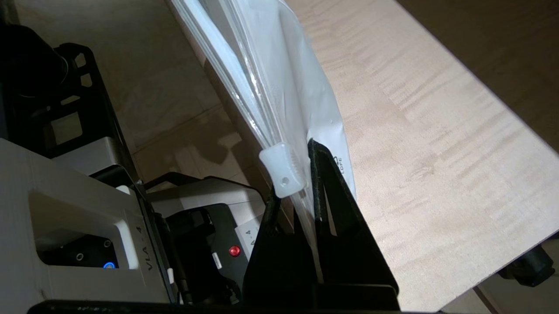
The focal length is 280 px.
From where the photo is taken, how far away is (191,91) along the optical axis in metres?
1.235

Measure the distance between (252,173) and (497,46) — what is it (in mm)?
868

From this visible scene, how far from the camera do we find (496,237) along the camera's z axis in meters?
0.209

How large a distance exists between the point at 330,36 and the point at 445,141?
0.501 ft

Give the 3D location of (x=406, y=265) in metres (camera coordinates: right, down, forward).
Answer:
(0.092, 0.081, 0.207)

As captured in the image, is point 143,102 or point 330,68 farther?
point 143,102

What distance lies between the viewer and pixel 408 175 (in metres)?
0.232

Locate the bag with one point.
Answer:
(279,87)

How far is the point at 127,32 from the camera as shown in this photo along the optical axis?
142.3 centimetres

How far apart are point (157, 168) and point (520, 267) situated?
1.128 metres

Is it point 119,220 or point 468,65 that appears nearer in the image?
point 468,65

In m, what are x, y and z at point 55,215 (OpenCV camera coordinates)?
(-0.211, 0.056, 0.257)

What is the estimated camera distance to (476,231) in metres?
0.212

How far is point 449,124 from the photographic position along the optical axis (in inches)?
9.67

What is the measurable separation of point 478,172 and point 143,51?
150.2 cm

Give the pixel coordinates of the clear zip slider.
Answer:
(283, 172)

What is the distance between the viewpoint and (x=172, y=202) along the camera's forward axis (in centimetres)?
78.3

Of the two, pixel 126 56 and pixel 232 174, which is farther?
pixel 126 56

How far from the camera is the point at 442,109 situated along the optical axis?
0.824 ft
